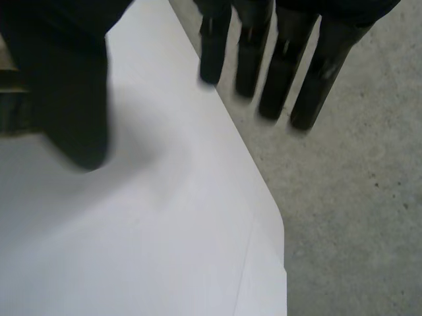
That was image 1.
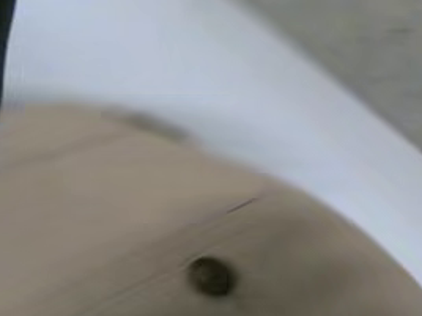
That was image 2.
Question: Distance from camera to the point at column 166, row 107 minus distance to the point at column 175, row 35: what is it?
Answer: roughly -124 mm

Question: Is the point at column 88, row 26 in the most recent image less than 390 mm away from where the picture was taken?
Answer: nope

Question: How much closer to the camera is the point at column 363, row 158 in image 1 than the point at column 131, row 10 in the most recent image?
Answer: 192 mm

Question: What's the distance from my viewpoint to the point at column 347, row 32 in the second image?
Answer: roughly 768 mm

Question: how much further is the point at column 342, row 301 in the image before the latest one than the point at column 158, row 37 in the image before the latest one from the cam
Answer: roughly 217 mm

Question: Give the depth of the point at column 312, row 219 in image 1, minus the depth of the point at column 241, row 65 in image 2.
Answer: -110 mm

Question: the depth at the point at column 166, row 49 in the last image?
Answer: roughly 671 mm

